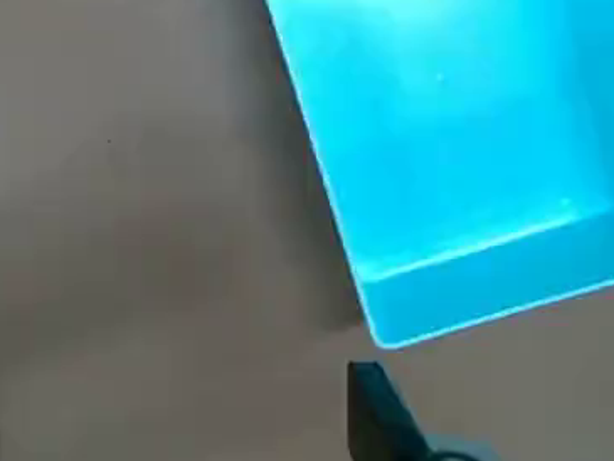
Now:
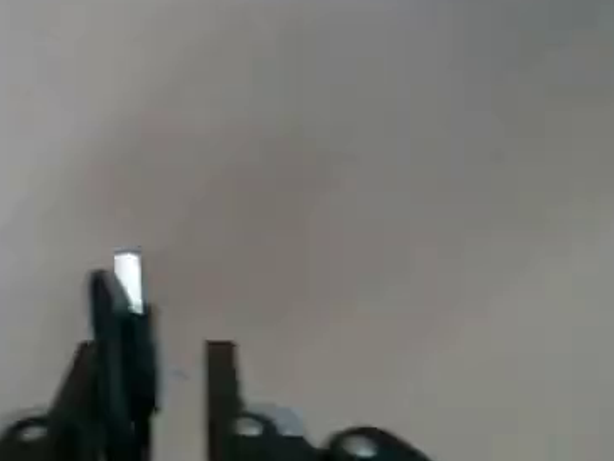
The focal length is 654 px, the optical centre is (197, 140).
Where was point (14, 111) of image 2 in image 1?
out of view
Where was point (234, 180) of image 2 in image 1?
[29, 375]
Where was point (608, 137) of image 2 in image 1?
[261, 429]
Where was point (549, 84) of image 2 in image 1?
[235, 387]
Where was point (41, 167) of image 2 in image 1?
out of view
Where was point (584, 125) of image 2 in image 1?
[249, 417]
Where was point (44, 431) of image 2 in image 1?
on the gripper
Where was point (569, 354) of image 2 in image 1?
out of view
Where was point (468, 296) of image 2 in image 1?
out of view
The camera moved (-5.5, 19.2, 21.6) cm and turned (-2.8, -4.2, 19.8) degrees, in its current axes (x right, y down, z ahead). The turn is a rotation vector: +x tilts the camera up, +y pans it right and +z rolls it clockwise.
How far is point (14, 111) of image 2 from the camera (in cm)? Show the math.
Same point in image 1: out of view, so can't triangulate
Depth ≈ 38.7 cm
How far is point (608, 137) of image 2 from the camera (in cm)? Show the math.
Same point in image 1: (261, 429)
Lens distortion: small
Without the rotation = (261, 429) rotated by (2.8, 4.2, -19.8) degrees = (396, 350)
Disparity in y = 350 - 137 = 213 px
Pixels from centre = 350 - 140 = 210 px
Depth = (focal length * move down - pixels from centre * move ahead) / disparity = (654 * 19.2 - 210 * 21.6) / 213 = (12556.8 - 4536) / 213 = 8020.8 / 213 = 37.7 cm
